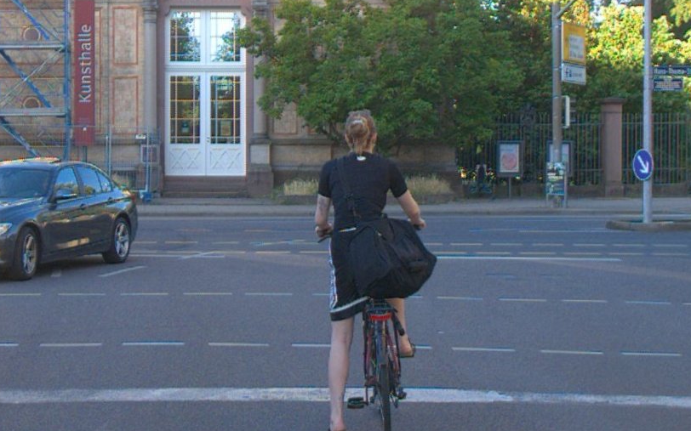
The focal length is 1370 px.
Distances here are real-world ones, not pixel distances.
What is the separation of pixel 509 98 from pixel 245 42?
39.3 ft

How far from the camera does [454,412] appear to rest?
8522mm

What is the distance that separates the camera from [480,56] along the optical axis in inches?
1707

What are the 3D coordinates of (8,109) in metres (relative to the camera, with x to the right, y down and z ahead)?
(-10.39, -3.11, 41.75)

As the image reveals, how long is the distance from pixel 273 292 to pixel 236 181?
29.0 meters

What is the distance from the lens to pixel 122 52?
44.2 m

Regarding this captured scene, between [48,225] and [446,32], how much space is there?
79.8 feet

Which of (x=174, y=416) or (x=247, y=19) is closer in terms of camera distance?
(x=174, y=416)

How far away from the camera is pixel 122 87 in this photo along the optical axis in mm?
44218

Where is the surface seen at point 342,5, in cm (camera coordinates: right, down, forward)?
(-9, -597, 4093)

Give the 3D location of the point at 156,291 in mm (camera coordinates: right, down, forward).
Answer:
(-2169, 825, 15636)

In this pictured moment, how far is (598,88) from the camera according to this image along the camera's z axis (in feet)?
157

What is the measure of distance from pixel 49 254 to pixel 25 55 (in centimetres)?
2763

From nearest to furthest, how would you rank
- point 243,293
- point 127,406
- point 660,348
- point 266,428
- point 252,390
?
point 266,428 < point 127,406 < point 252,390 < point 660,348 < point 243,293

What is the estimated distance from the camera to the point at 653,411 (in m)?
8.73

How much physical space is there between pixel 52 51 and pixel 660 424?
37957mm

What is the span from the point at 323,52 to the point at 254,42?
440 centimetres

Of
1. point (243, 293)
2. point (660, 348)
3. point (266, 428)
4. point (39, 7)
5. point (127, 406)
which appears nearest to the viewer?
point (266, 428)

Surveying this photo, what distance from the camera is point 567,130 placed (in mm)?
48210

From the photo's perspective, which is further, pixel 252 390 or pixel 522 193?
pixel 522 193

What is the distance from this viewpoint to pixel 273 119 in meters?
44.7

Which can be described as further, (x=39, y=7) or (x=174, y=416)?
(x=39, y=7)

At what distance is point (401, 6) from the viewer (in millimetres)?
41623
